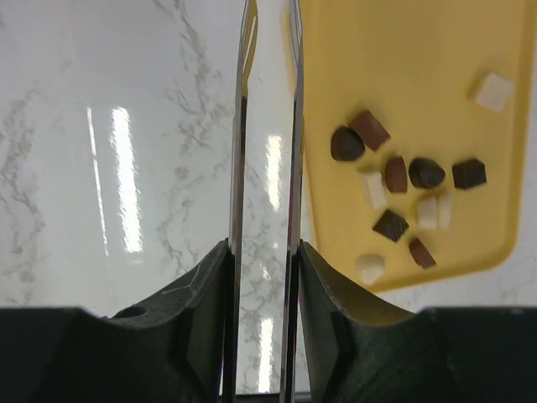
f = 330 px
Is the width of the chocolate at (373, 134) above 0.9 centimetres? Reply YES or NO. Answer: YES
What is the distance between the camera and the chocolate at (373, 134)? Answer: 29.5 centimetres
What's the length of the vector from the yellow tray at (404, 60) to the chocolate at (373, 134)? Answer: 7.2 centimetres
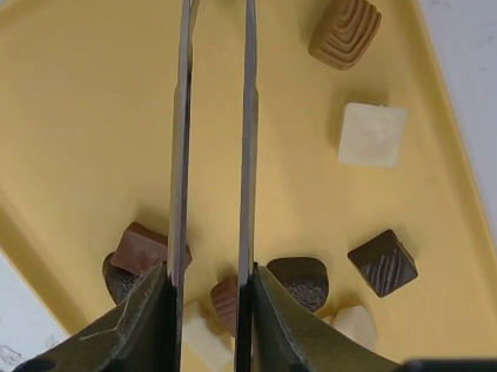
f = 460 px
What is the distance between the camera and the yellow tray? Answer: 21.3 centimetres
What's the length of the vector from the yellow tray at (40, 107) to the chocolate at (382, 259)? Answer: 18.1 centimetres
